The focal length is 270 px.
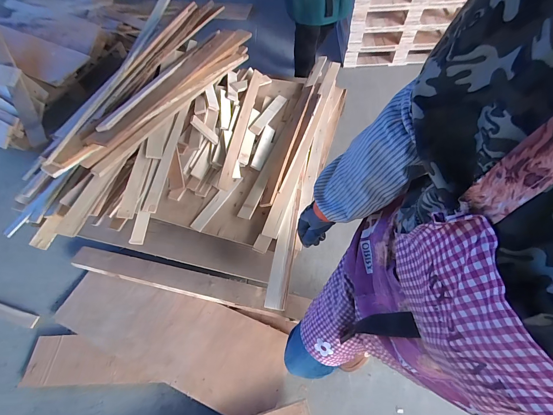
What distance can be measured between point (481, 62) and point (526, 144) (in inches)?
2.50

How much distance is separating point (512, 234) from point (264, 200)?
94.8cm

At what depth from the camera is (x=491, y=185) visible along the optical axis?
176 millimetres

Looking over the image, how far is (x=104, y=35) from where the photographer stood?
176.7 cm

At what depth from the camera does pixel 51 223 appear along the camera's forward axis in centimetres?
92.7

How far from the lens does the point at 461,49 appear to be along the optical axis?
18.0 centimetres

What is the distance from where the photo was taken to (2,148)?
1.517m

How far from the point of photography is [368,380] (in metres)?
1.048

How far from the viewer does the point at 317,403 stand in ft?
3.312

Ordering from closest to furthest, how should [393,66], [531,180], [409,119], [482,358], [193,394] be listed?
[531,180] → [482,358] → [409,119] → [193,394] → [393,66]

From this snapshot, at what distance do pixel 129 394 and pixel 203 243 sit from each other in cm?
64.6

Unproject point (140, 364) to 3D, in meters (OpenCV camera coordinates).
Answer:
(-0.539, 0.619, 1.075)

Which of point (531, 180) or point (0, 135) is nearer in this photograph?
point (531, 180)

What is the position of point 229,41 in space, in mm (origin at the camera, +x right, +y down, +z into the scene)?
(-245, -862, 1418)

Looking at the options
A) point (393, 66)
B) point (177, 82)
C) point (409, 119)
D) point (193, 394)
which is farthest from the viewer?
point (393, 66)

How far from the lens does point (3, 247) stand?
1.352 meters

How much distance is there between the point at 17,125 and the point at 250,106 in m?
1.326

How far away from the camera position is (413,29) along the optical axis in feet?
6.325

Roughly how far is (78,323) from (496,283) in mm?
1470

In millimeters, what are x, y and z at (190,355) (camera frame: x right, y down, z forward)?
(-342, 587, 1077)

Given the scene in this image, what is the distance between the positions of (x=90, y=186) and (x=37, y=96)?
1164 mm

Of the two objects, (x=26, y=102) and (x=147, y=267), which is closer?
(x=147, y=267)

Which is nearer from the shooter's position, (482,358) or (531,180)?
(531,180)
